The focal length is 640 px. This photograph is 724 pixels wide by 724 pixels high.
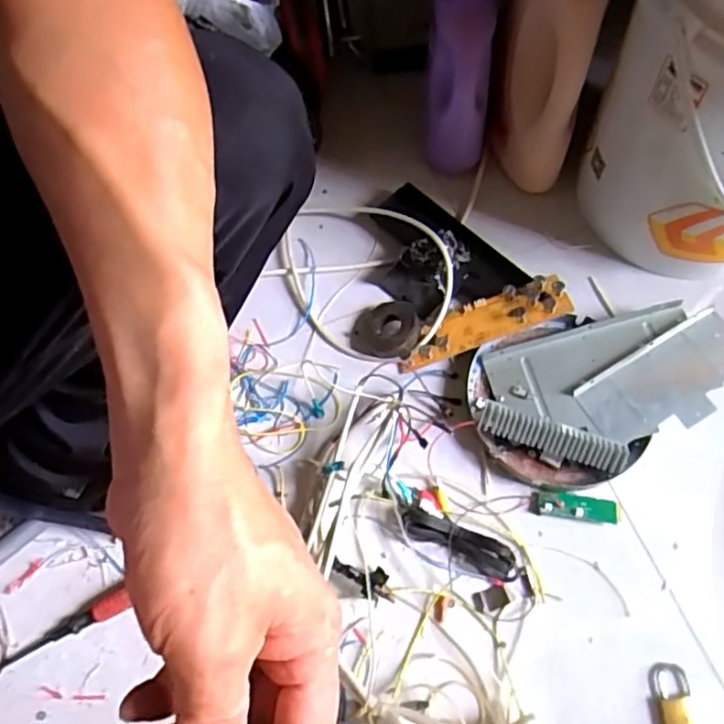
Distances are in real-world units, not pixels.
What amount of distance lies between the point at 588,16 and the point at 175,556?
66.3 cm

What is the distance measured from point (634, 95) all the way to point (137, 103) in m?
0.57

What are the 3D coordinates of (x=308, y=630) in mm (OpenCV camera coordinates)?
(-19, 96, 240)

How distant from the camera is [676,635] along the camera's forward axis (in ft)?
2.09

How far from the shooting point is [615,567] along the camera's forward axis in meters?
0.66

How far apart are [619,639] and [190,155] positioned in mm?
605

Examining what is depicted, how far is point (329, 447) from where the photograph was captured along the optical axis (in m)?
0.71

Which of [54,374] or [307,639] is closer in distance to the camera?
[307,639]

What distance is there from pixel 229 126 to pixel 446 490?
19.17 inches

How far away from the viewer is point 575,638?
0.64 metres

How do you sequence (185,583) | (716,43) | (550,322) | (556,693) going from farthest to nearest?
(550,322)
(556,693)
(716,43)
(185,583)

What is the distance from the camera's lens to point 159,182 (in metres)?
0.25

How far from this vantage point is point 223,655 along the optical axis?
219 mm

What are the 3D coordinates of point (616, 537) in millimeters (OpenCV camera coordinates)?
(261, 179, 664)

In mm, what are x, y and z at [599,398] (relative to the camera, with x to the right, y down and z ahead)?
(260, 39, 697)

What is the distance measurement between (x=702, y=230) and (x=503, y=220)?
0.26 metres

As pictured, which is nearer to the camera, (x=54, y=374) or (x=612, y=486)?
(x=54, y=374)

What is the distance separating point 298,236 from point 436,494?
0.38 meters

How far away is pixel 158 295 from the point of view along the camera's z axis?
9.57 inches

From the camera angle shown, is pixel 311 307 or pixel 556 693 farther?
pixel 311 307

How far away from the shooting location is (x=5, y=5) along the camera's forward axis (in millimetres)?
248

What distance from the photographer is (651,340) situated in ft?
2.33

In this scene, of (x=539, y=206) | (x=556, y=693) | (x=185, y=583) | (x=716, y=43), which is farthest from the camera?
(x=539, y=206)
